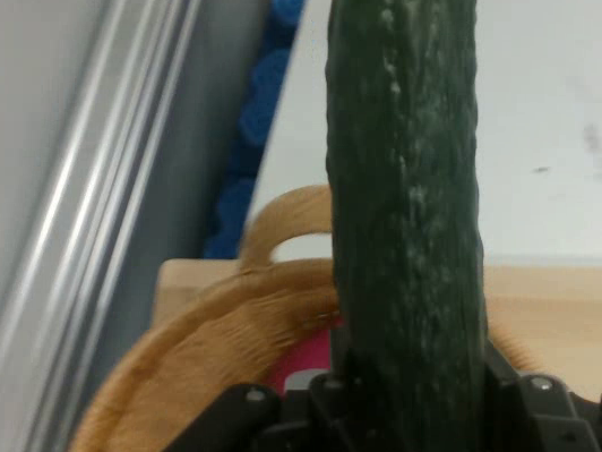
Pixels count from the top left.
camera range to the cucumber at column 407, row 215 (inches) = 5.1
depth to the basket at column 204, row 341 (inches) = 15.2
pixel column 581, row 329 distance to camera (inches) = 15.6
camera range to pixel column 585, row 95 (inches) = 18.0
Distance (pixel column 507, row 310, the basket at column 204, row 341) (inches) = 7.1
